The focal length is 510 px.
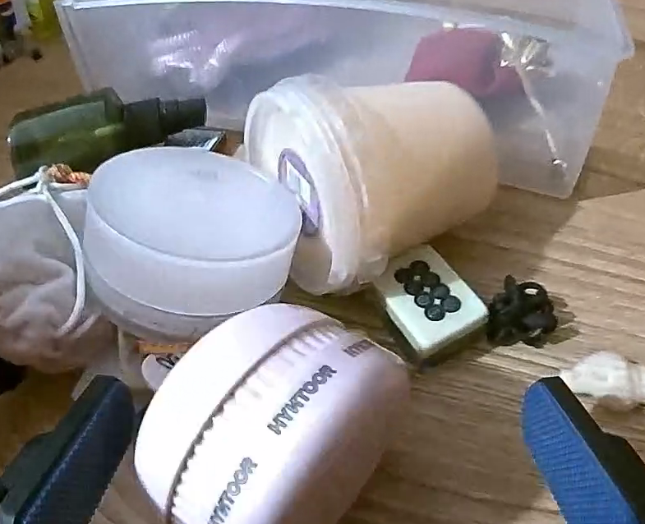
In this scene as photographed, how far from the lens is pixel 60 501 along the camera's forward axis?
72 millimetres

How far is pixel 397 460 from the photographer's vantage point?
0.13 meters

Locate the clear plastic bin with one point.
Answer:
[571, 46]

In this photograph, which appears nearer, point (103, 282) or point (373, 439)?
point (373, 439)

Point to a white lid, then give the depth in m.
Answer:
(337, 181), 0.129 m

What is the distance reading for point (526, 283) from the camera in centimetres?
15.4

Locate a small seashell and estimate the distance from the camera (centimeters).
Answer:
[622,383], 12.6 centimeters

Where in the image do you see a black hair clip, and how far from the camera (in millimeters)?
(523, 313), 150 millimeters

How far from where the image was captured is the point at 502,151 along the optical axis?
191 mm

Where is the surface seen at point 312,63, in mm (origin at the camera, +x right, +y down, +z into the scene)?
(-4, -79, 192)

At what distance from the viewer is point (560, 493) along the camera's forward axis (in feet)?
0.29

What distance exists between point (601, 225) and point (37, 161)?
243mm

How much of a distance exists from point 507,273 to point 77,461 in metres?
0.15

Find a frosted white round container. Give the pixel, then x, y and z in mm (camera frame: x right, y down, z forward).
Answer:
(189, 236), at (-35, -7, 130)

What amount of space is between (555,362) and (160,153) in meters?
0.14

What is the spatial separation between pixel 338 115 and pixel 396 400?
74mm

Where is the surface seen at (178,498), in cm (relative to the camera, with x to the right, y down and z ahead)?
(-2.6, 4.3, 8.3)

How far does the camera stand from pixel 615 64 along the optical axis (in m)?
0.14

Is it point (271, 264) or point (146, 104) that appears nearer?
point (271, 264)

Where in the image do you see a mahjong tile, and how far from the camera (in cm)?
(427, 301), 14.9 cm

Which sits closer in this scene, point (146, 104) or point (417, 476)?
point (417, 476)

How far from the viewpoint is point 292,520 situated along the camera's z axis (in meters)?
0.08

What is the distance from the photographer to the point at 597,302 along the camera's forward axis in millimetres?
160
